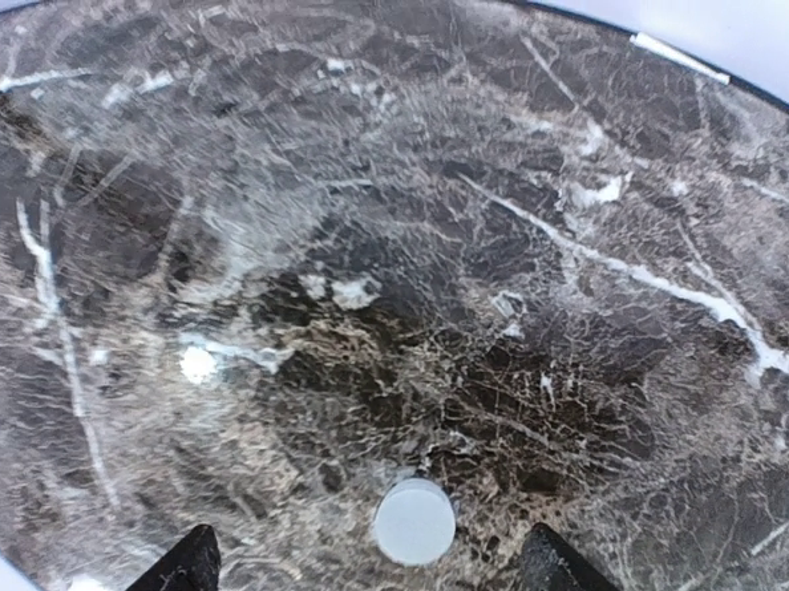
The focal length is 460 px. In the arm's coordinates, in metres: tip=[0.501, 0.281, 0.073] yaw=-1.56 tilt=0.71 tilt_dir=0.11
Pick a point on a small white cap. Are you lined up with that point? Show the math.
Small white cap: at (415, 517)
Going straight down, the gripper lands at: (379, 526)
Error right in the image ~ 0.010 m
Error up in the image ~ 0.003 m
Image right, in the arm's axes = (cos(yaw), sin(yaw)) = (cos(-1.56), sin(-1.56)) = (0.011, -1.000)
Image up, in the arm's axes = (-sin(yaw), cos(yaw)) = (1.000, 0.011)
Move = error right * image right + error up * image up = 0.010 * (0.011, -1.000) + 0.003 * (1.000, 0.011) = (0.003, -0.010) m
Target = tip + move = (0.501, 0.281) + (0.003, -0.010) = (0.504, 0.271) m
Length of the move = sqrt(0.003**2 + (-0.010)**2) = 0.010 m
Lined up (within 0.02 m)? 0.010 < 0.02, so yes
